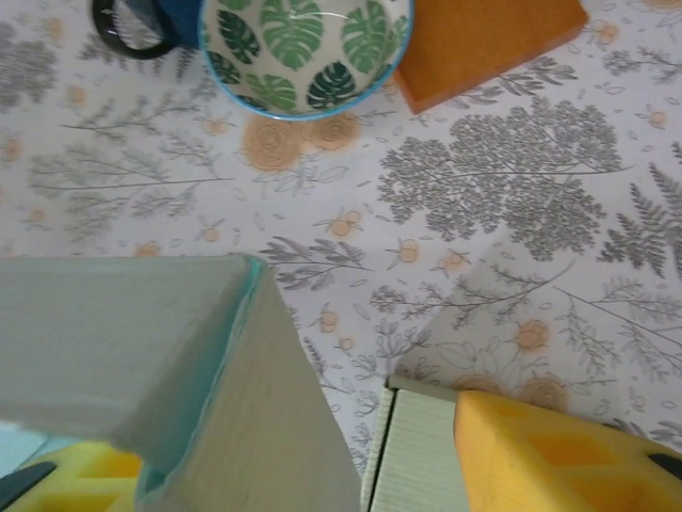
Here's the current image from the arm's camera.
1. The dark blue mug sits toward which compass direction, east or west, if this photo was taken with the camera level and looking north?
west
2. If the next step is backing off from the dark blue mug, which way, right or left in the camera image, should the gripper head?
right
